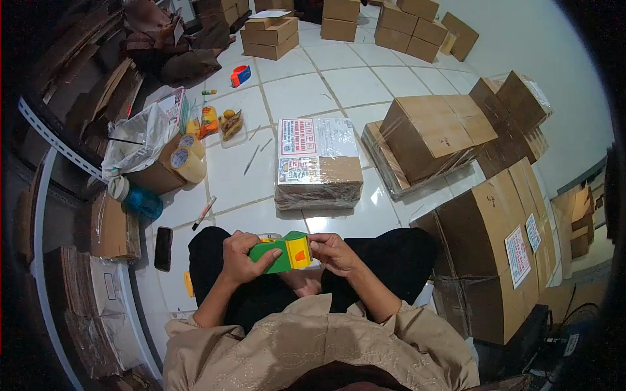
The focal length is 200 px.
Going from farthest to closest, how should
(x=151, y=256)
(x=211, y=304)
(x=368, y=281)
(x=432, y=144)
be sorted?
(x=151, y=256), (x=432, y=144), (x=368, y=281), (x=211, y=304)

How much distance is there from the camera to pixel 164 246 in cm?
56.6

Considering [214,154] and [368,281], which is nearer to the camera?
[368,281]

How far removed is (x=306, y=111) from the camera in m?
1.453

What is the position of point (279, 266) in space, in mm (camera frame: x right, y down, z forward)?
(-61, 127, 337)

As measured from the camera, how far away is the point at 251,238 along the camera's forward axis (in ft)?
1.074

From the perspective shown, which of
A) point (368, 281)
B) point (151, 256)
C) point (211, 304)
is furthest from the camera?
point (151, 256)

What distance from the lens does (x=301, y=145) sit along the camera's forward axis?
53.4 cm

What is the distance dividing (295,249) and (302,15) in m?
1.825

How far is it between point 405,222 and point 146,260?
39.69 inches

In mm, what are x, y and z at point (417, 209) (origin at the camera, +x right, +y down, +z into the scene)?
(387, 57, 680)

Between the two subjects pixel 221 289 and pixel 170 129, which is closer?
pixel 221 289

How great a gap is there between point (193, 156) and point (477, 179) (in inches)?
48.00

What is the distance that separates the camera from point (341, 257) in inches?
14.39

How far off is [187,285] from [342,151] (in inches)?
26.42

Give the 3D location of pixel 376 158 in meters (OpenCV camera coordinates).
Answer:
(0.226, -0.130, 0.694)

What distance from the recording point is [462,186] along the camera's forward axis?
0.708 metres

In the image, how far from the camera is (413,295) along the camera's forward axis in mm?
465

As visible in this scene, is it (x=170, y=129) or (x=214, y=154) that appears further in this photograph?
(x=214, y=154)

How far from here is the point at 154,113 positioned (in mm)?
464

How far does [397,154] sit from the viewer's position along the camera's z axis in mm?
610

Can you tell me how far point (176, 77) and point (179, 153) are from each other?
0.686m

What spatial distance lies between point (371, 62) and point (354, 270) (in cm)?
118.8
